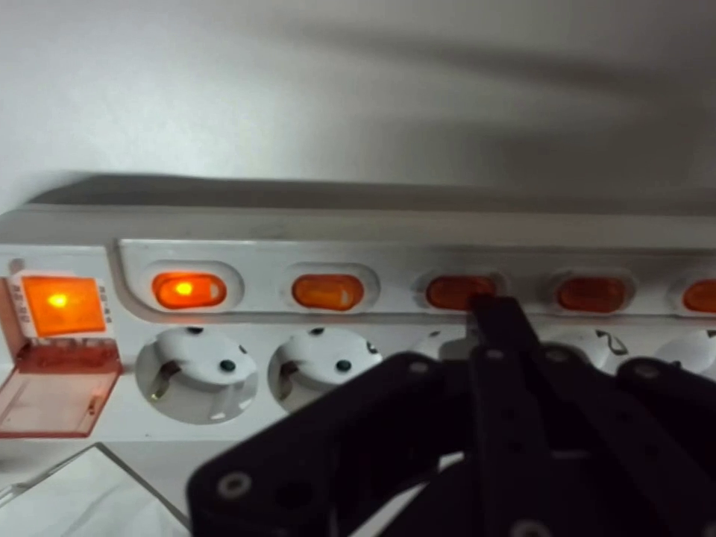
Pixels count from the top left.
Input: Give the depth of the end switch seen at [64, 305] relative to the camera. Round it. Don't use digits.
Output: eighteen centimetres
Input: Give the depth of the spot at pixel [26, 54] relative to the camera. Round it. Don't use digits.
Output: eighteen centimetres
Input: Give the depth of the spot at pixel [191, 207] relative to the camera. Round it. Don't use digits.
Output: nineteen centimetres
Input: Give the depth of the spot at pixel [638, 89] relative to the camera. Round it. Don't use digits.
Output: eighteen centimetres
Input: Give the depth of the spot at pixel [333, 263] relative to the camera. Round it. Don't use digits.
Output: seventeen centimetres
